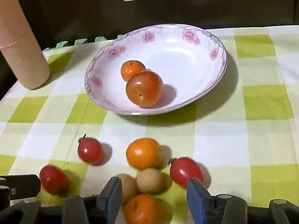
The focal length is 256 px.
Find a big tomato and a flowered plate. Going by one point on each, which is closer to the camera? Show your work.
Big tomato: pixel (144, 88), depth ≈ 28.0 cm
Flowered plate: pixel (206, 41), depth ≈ 33.7 cm
Compare the depths: 28.0 < 33.7
Closer: big tomato
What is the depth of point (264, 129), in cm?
25.5
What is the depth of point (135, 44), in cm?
37.7
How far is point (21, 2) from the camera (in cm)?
42.4
